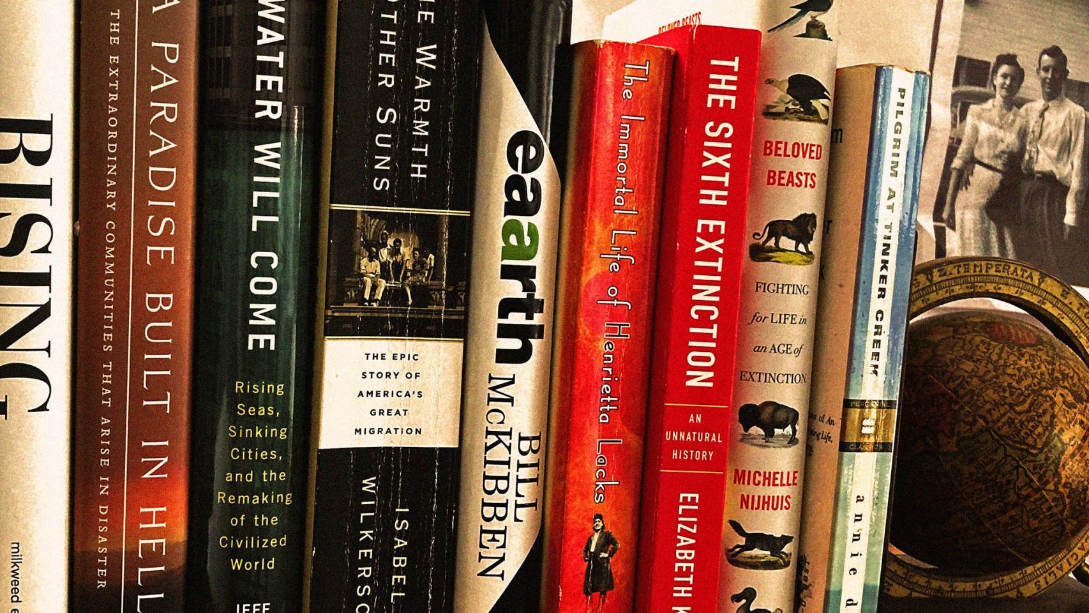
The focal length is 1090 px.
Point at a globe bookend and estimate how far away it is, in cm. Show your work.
Location: (1005, 433)
Endpoints: (984, 594), (1023, 264)
Span in pixels = √((1023 - 984)² + (594 - 264)²) = 332 px
Actual span ≈ 9.3 cm
Depth = focal length × actual span / span in pixels = 1090 × 9.3 / 332 = 30.5 cm
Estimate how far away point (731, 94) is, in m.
0.252
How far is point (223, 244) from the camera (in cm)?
23.4
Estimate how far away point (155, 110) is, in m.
0.227
